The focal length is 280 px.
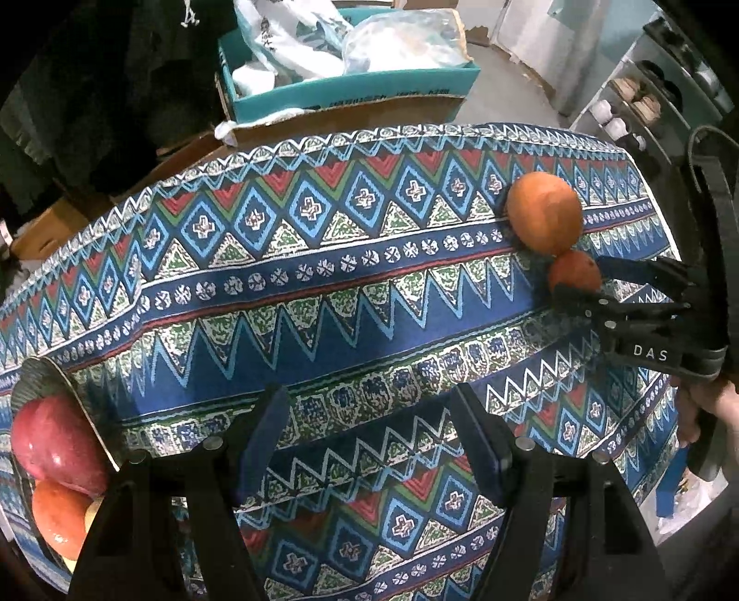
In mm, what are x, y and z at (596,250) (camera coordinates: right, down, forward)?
(230, -61, 211)

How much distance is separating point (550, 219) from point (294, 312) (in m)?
0.178

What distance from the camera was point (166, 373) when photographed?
122 millimetres

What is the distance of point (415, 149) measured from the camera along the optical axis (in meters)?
0.178

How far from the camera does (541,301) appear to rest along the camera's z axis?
0.625 feet

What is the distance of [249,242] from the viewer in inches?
6.21

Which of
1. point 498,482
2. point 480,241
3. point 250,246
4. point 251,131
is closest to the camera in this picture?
point 498,482

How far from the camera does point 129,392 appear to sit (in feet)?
0.429

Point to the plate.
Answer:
(46, 384)

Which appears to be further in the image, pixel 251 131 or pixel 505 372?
pixel 251 131

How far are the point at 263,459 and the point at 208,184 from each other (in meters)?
0.167

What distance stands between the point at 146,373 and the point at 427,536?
0.194 meters

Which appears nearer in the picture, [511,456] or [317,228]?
[511,456]

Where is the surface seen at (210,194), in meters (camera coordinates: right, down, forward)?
(-0.102, -0.076, 0.152)

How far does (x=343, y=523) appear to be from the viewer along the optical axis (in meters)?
0.126

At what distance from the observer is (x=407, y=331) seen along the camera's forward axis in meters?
0.168

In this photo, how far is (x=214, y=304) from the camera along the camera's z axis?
140 millimetres

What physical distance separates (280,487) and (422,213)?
0.623ft
